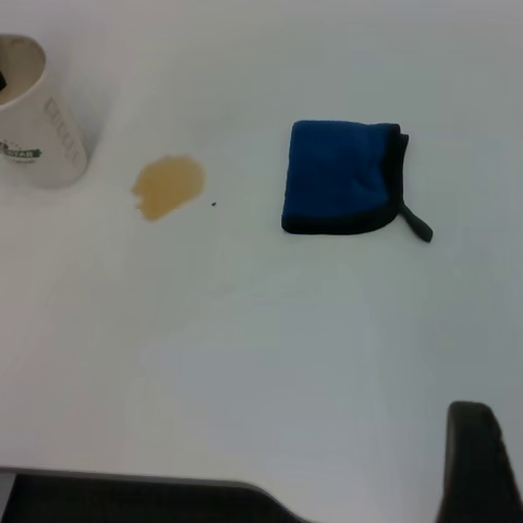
For my lab report, what is the width of the stain, in cm? Leave out the unit.
6.6
Calculate the distance from the rag at pixel (339,175) to the stain at pixel (170,185). I need it in cm. Leave out the unit.
15.5
depth from camera for the cup
I need it in cm. Leave out the unit.
55.2
